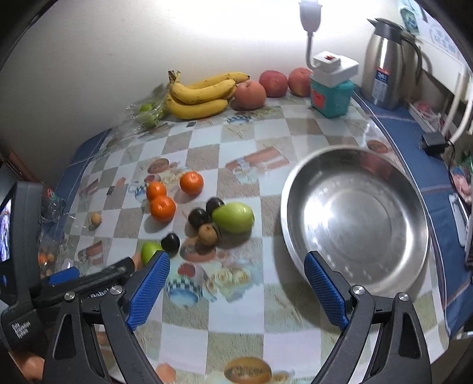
i need the depth for the teal box
In inches, please. Return JSON.
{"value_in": 11.4}
Check whether the width of the brown fruit at <207, 234> is under 0.4 inches. Return JSON.
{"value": false}
If you measured straight from the steel bowl at <348, 206> to the teal box at <330, 102> with a ruler, what would you get, in inches? Return JSON.
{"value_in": 8.7}
